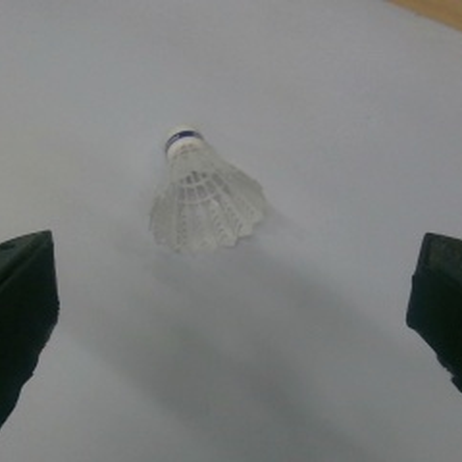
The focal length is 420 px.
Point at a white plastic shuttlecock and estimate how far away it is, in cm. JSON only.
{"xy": [208, 205], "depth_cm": 26.2}
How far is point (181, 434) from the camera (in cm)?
20.5
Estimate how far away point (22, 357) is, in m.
0.08
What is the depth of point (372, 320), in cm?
23.3
